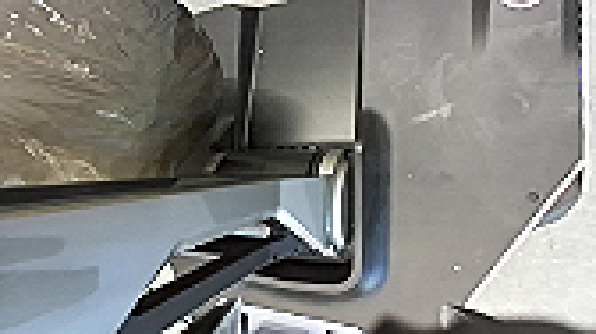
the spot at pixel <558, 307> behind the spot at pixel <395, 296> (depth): 20.7 cm
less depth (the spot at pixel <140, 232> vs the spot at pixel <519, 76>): the spot at pixel <140, 232>
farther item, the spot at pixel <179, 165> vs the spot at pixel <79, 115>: the spot at pixel <179, 165>
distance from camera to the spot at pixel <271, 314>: 43.1 cm
